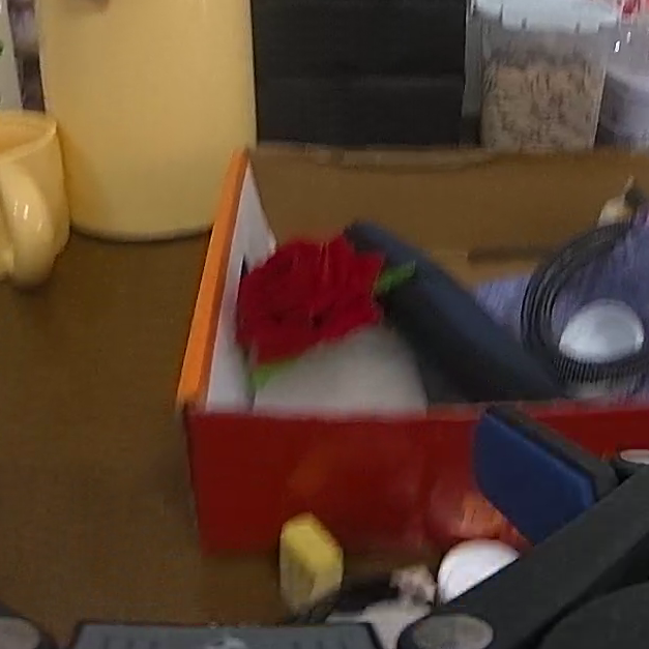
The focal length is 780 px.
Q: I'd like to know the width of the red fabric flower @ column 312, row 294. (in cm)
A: About 4.0 centimetres.
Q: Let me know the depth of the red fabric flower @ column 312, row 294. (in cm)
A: About 28.1 centimetres.
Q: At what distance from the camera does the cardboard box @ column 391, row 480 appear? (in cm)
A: About 23.0 centimetres.
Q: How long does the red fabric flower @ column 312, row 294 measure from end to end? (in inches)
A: About 2.5 inches.
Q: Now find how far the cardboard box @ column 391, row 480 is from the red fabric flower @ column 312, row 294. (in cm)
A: About 7.7 centimetres.
